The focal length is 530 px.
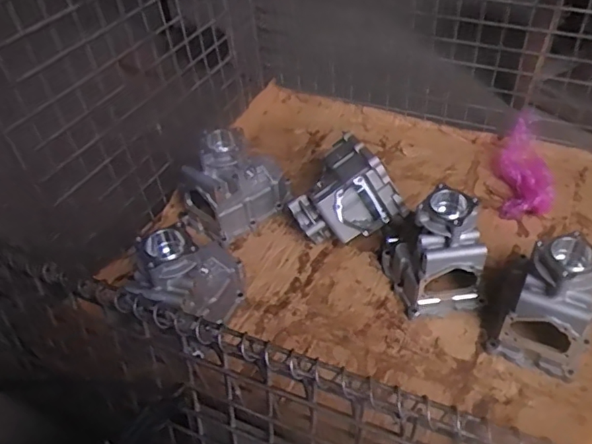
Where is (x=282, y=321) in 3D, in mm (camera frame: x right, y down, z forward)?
(-26, 190, 1011)

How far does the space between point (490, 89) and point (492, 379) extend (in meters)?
0.734

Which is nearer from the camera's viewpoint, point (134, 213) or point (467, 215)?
point (467, 215)

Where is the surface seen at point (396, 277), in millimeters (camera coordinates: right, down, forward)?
(201, 110, 1037)

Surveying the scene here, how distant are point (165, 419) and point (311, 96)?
3.595ft

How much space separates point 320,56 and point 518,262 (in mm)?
805

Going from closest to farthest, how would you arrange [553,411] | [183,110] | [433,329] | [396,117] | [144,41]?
[553,411] < [433,329] < [144,41] < [183,110] < [396,117]

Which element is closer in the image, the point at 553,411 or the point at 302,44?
the point at 553,411

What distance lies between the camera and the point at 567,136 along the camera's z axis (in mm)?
1267

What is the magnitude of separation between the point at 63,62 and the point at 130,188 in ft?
0.950

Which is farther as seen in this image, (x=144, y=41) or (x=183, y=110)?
(x=183, y=110)

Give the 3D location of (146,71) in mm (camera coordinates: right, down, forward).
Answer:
(-297, -302, 1109)

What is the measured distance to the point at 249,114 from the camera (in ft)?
5.020

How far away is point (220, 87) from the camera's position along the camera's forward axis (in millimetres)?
1363

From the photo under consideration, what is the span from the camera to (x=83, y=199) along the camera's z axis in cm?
99.6

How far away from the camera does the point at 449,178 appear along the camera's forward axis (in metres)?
1.274

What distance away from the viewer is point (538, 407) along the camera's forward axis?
83.4 cm

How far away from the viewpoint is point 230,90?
4.614ft

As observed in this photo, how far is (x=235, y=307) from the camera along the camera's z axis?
1.023m

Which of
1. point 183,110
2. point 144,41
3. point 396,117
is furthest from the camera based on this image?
point 396,117

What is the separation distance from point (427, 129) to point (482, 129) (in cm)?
14.3

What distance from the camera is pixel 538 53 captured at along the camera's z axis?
3.869 feet

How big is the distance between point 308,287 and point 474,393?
1.240ft
